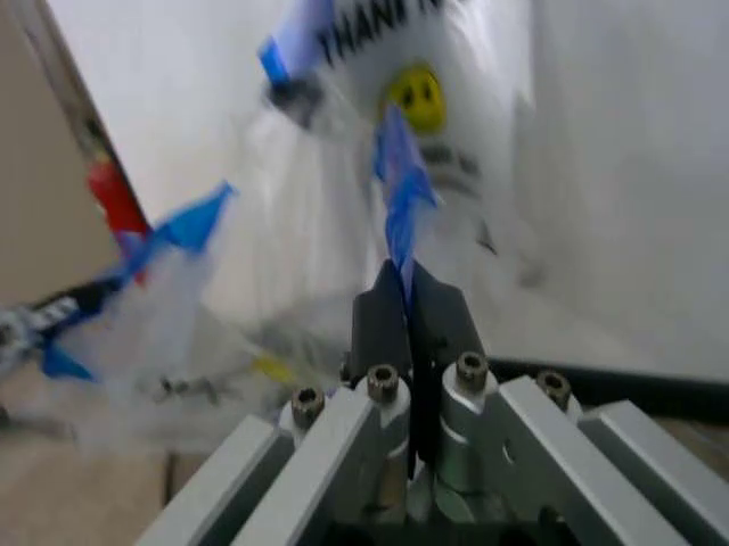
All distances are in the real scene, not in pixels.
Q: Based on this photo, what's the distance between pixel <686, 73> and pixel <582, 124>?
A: 8.7 centimetres
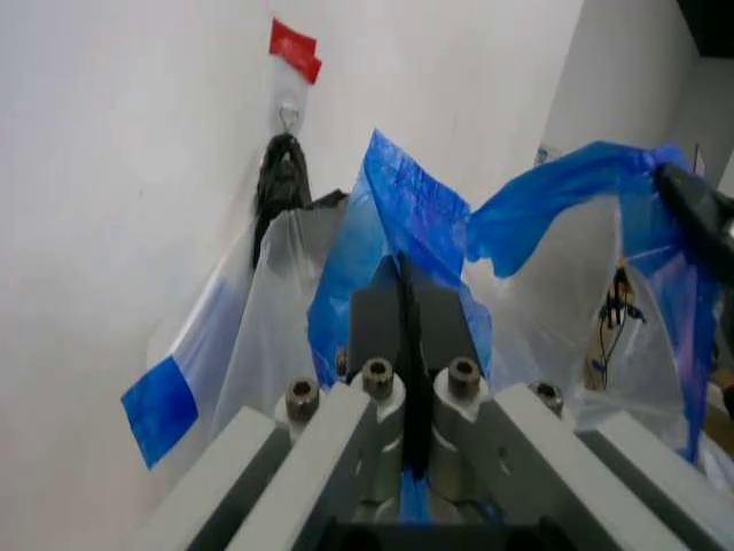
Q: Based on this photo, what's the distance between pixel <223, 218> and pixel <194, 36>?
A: 13.2 centimetres
